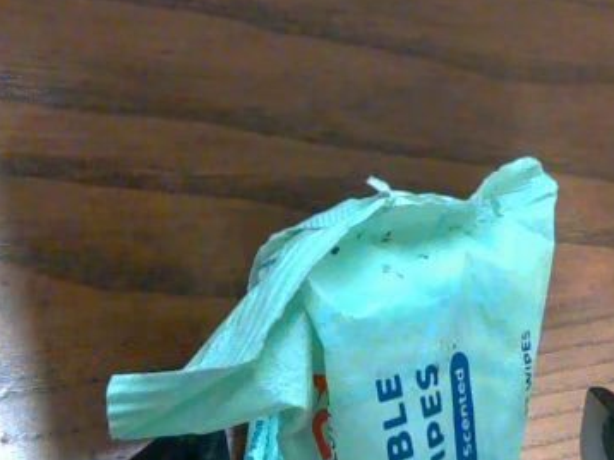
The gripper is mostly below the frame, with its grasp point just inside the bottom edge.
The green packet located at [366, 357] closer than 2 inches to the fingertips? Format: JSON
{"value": true}
